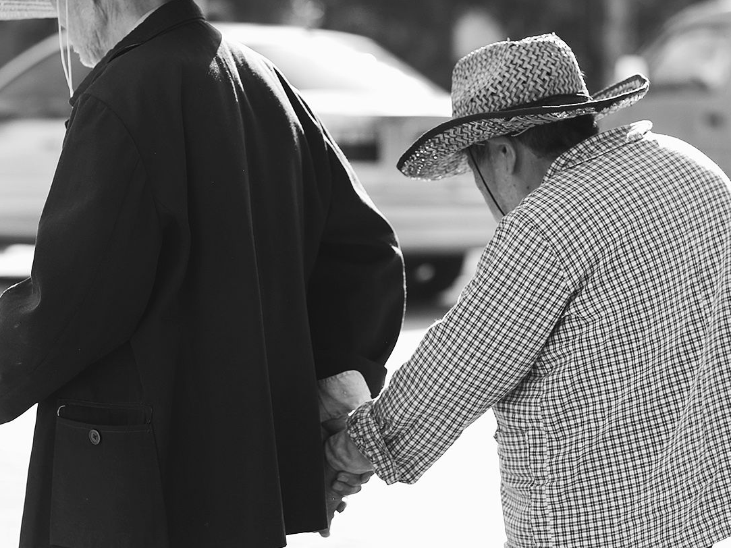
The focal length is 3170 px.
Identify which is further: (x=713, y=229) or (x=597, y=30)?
(x=597, y=30)

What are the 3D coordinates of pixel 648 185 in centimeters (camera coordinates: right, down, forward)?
(45, -14, 507)

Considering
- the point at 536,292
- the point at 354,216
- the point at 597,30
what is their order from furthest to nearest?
the point at 597,30, the point at 354,216, the point at 536,292

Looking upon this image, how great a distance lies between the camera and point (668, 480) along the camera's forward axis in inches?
202

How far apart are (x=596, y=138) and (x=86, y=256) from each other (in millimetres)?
891

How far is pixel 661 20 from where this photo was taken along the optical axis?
64.2m

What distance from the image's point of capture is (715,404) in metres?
5.19

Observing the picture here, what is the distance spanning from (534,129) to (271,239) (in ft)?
1.75

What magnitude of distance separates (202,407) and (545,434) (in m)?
0.58

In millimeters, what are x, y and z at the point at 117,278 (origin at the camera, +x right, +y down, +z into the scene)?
(-388, 7, 4963)

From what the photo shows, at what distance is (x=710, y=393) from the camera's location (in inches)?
204

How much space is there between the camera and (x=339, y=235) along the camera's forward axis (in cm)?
604

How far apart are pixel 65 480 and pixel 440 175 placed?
111cm

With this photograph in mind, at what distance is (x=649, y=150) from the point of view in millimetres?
5191

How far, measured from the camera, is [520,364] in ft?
16.6

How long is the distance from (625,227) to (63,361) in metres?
0.91

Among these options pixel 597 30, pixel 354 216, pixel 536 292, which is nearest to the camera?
pixel 536 292

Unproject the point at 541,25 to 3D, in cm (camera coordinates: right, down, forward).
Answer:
(327, -460, 5882)

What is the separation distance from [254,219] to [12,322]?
0.58 metres

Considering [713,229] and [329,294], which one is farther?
[329,294]

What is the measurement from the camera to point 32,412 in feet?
47.4

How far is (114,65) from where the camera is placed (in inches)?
204

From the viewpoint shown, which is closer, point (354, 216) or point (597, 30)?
point (354, 216)
